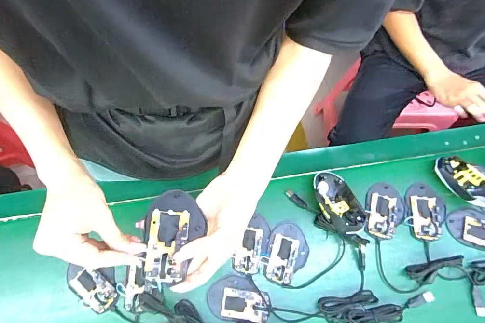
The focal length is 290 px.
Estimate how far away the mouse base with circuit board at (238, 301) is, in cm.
50.1
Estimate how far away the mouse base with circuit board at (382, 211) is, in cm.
55.0
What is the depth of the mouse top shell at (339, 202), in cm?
54.5
